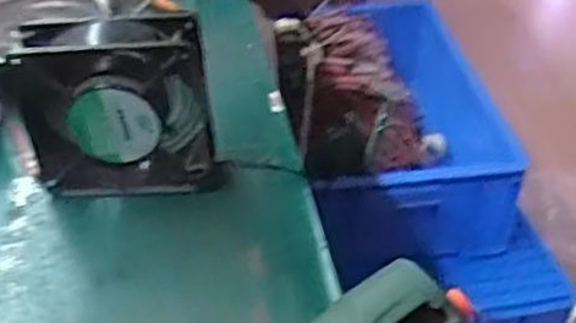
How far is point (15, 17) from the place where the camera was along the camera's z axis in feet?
2.30

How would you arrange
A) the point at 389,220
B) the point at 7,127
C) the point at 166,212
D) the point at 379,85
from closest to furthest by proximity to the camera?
the point at 166,212
the point at 7,127
the point at 389,220
the point at 379,85

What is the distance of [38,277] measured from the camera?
0.47 m

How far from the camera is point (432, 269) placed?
115.4 centimetres

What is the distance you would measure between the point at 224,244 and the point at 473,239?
732mm

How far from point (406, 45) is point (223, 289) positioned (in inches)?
40.29

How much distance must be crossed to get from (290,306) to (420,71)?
1000mm

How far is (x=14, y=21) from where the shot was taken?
0.70 metres

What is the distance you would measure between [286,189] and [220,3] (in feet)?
0.97

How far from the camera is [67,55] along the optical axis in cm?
45.6

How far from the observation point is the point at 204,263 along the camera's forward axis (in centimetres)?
48.4

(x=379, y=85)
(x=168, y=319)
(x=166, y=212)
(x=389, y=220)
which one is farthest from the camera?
(x=379, y=85)

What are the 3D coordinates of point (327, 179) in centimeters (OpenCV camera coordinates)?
(5.4, 2.4, 105.3)

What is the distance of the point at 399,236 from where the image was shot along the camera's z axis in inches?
42.98

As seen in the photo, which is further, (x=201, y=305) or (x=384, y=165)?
(x=384, y=165)

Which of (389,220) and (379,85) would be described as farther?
(379,85)

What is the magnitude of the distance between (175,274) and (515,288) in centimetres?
75.9

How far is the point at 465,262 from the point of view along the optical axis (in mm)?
1173

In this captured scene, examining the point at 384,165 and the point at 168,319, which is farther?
the point at 384,165

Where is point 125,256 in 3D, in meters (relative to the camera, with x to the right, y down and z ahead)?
(-0.106, 0.062, 0.489)

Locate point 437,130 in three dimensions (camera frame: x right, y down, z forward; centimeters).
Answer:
(26.0, -5.5, 134.0)

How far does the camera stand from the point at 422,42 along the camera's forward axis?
1397 mm

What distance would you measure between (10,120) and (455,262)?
2.491 feet
